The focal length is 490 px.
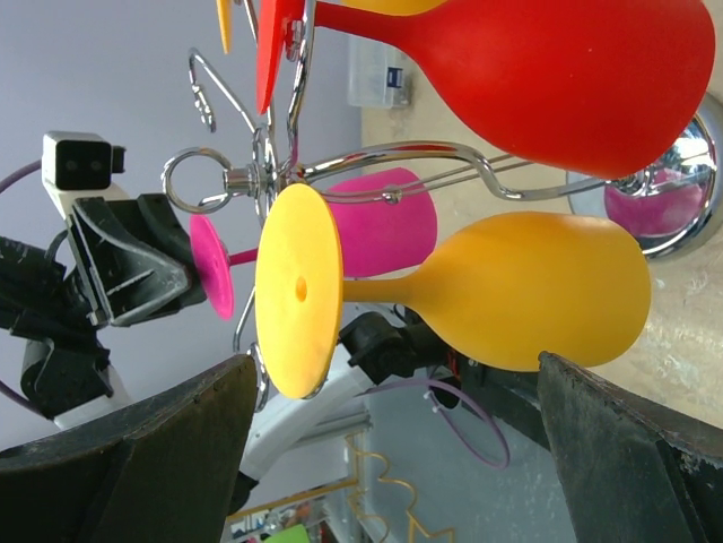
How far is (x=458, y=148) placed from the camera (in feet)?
0.864

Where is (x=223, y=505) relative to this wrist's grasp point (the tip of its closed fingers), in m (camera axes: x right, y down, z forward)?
(-0.044, 0.029, -0.026)

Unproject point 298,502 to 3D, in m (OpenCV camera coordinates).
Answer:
(-0.127, 0.475, 1.011)

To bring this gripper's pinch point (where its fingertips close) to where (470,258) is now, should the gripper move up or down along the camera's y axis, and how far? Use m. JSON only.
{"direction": "up", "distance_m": 0.034}

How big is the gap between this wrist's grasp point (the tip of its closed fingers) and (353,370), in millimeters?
491

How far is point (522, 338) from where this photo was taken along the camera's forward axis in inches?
7.89

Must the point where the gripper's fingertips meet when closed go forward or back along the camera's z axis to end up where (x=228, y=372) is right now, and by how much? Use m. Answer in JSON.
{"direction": "back", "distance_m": 0.022}

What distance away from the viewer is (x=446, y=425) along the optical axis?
0.726m

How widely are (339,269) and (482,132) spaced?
101mm

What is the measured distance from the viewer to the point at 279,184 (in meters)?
0.239

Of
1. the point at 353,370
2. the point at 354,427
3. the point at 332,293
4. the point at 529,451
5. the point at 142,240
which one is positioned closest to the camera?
the point at 332,293

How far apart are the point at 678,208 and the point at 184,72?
2.325 feet

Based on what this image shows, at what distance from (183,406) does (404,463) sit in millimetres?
832

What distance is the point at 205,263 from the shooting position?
0.337m

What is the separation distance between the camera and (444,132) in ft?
2.129

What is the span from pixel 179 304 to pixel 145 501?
12.97 inches

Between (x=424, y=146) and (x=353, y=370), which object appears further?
(x=353, y=370)

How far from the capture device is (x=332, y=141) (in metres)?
0.871

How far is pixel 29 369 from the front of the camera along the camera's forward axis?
1.462 ft

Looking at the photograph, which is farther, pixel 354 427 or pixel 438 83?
pixel 354 427

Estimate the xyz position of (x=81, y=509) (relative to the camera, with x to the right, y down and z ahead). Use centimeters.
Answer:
(-3.8, 3.3, 6.9)

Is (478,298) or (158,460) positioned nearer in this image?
(158,460)

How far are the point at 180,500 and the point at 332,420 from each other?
0.915 meters

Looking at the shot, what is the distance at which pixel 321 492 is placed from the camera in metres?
1.065

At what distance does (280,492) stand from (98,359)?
28.40 inches

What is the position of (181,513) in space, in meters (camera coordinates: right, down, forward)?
(-0.036, 0.048, 0.099)

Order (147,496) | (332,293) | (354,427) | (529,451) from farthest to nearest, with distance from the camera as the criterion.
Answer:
1. (354,427)
2. (529,451)
3. (332,293)
4. (147,496)
